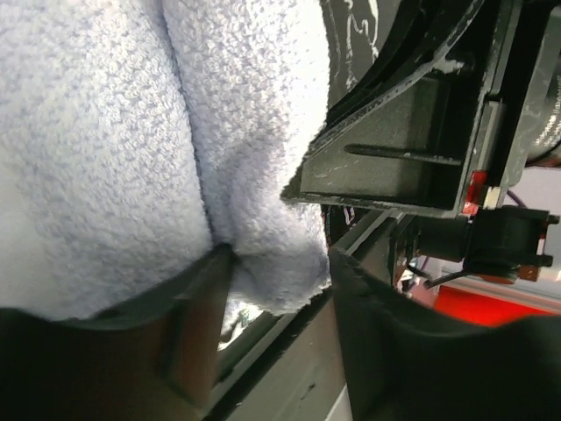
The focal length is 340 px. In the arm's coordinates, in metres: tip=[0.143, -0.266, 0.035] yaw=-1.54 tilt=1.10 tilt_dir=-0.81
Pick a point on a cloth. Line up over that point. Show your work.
Cloth: at (103, 219)
Going straight down, the gripper lands at: (277, 257)
Error right in the picture ≈ -0.059 m
Error up in the picture ≈ 0.026 m
Picture right, in the arm's axes = (cos(yaw), sin(yaw)) = (cos(-1.54), sin(-1.54)) = (0.031, -1.000)
Picture up, in the arm's axes = (-sin(yaw), cos(yaw)) = (1.000, 0.031)
Move = error right * picture right + error up * picture up = -0.059 * (0.031, -1.000) + 0.026 * (1.000, 0.031) = (0.024, 0.060) m
Goal = tip + move = (0.143, -0.266) + (0.024, 0.060) = (0.167, -0.206) m
Distance to move = sqrt(0.024^2 + 0.060^2) = 0.065 m
Lined up before moving (within 0.02 m)? 0.065 >= 0.02, so no
